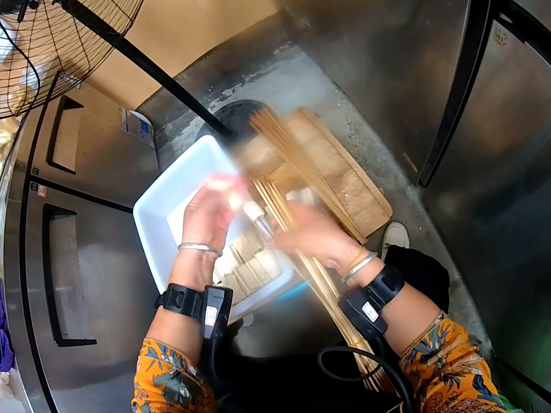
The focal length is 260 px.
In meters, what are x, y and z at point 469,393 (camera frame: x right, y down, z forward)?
(0.197, 0.186, 0.150)

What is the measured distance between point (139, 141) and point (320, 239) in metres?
0.92

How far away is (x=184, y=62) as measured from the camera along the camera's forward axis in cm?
94.5

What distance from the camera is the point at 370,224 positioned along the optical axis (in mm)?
468

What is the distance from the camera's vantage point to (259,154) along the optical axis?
1.912ft

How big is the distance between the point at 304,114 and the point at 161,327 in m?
0.52

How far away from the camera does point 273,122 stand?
588 millimetres

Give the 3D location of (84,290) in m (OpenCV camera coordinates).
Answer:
(-0.417, 0.172, 0.420)

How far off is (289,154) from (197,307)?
0.38 metres

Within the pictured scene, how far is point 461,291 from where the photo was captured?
0.66 m

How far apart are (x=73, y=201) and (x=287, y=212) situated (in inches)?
21.65

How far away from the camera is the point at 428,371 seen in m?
0.22

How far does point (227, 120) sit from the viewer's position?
109.1 centimetres

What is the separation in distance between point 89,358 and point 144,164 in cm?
72.9

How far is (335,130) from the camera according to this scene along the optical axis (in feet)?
3.16

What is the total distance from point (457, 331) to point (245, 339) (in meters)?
0.83

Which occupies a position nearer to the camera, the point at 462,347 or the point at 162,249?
the point at 462,347

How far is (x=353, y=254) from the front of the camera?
0.30m

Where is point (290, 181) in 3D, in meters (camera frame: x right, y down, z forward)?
(0.031, -0.053, 0.550)
